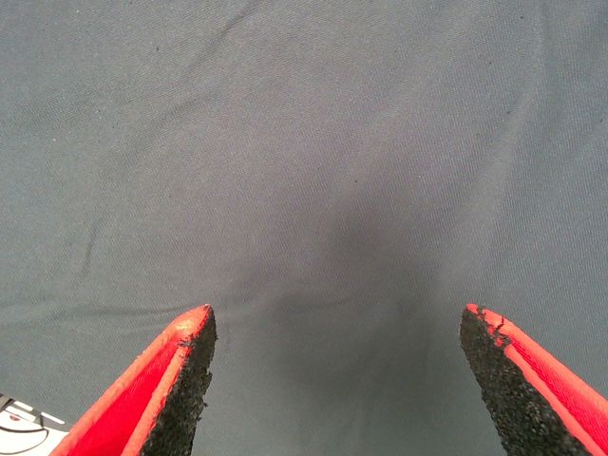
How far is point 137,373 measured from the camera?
70 millimetres

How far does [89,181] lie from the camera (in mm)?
167

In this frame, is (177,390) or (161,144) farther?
(161,144)

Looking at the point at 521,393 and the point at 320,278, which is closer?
the point at 521,393

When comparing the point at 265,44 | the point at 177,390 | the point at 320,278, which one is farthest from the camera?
the point at 320,278

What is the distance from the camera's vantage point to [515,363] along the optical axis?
0.241ft

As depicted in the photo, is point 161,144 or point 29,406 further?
point 29,406

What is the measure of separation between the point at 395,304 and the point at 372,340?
0.076 feet

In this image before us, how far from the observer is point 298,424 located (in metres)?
0.203

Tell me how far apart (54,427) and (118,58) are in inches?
7.60

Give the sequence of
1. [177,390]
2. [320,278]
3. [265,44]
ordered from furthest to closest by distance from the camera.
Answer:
[320,278] > [265,44] > [177,390]

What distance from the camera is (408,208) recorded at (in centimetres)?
17.6

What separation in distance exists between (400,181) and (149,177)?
0.116m

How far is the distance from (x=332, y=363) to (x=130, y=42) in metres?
0.179

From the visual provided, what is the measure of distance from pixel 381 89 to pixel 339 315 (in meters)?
0.111

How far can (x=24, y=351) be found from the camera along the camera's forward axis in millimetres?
185

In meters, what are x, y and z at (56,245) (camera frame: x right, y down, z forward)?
(-0.119, 0.005, 0.173)

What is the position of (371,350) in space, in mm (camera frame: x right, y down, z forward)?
(35, 61, 194)

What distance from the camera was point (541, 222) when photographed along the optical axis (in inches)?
7.11

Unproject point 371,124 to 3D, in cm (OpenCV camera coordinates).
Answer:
(3.0, -5.0, 16.6)

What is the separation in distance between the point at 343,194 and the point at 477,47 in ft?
0.286

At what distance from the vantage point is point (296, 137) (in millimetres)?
166

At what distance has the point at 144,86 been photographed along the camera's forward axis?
0.158 meters
